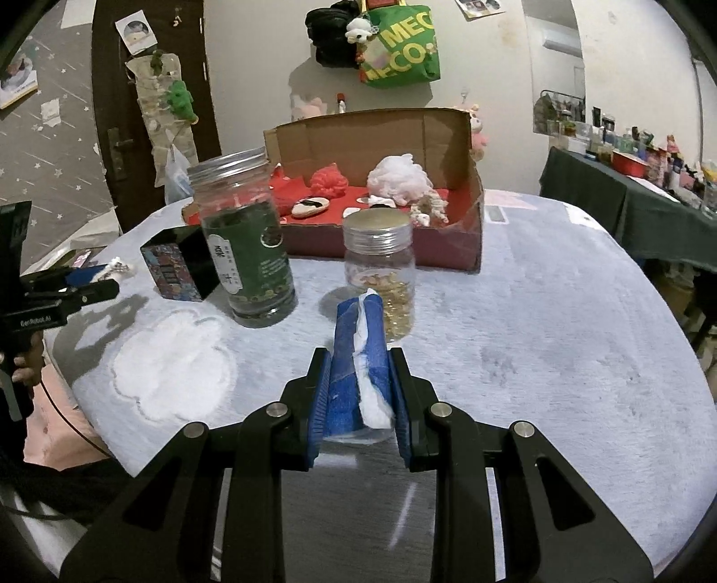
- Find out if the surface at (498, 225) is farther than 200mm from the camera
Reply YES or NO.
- YES
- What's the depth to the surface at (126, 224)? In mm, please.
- 927mm
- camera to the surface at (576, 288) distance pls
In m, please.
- 0.192m
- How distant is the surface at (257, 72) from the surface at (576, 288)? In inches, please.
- 65.3in
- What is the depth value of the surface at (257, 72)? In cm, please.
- 111.0cm
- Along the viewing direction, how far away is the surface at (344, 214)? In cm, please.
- 35.7cm
